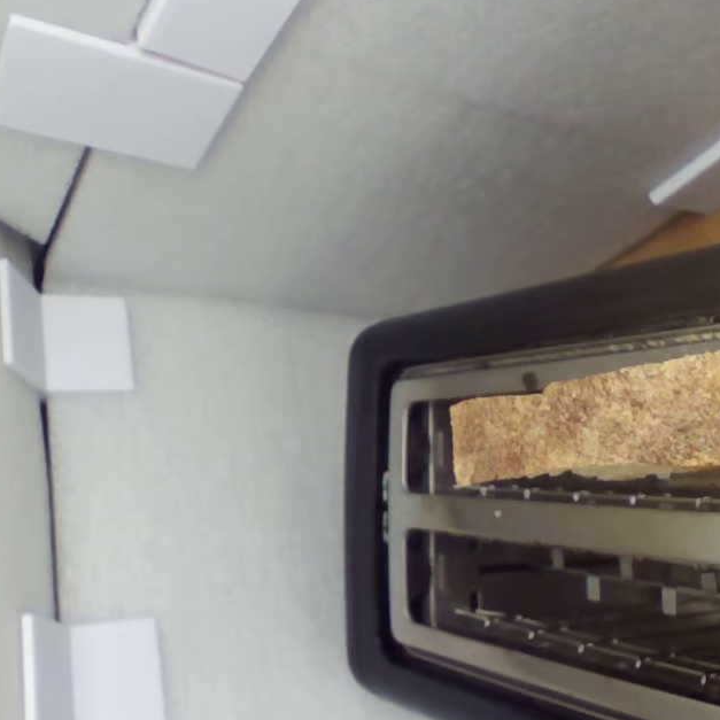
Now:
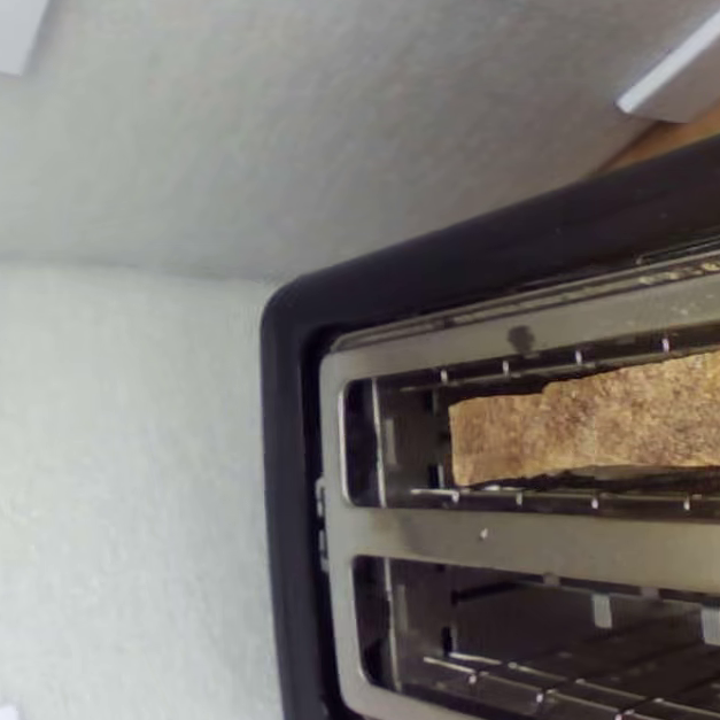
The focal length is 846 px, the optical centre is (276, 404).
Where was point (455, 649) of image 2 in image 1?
[479, 606]
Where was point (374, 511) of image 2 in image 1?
[425, 497]
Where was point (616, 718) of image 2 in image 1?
[580, 647]
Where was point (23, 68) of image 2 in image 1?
[196, 165]
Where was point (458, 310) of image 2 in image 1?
[492, 357]
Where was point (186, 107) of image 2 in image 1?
[307, 192]
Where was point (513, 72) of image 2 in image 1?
[561, 173]
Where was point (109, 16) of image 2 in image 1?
[260, 133]
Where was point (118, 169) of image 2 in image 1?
[252, 232]
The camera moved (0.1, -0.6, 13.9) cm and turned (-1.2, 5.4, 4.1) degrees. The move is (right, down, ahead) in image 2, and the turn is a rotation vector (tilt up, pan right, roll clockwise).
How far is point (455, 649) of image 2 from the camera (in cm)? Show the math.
Same point in image 1: (479, 606)
Lens distortion: small
Corrected for the turn = (479, 606) rotated by (1.2, -5.4, -4.1) degrees = (409, 572)
Shift in y = 572 − 649 = -77 px
Pixels from centre = 572 − 404 = 168 px
Depth = (focal length × move down − pixels from centre × move ahead) / shift = (846 × (-0.6) − 168 × 13.9) / (-77) = (-507.6 − 2335.2) / (-77) = -2842.8 / (-77) = 36.9 cm
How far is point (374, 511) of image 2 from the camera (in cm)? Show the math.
Same point in image 1: (425, 497)
Lens distortion: small
Corrected for the turn = (425, 497) rotated by (1.2, -5.4, -4.1) degrees = (349, 470)
Shift in y = 470 − 511 = -41 px
Pixels from centre = 470 − 404 = 66 px
Depth = (focal length × move down − pixels from centre × move ahead) / shift = (846 × (-0.6) − 66 × 13.9) / (-41) = (-507.6 − 917.4) / (-41) = -1425 / (-41) = 34.8 cm
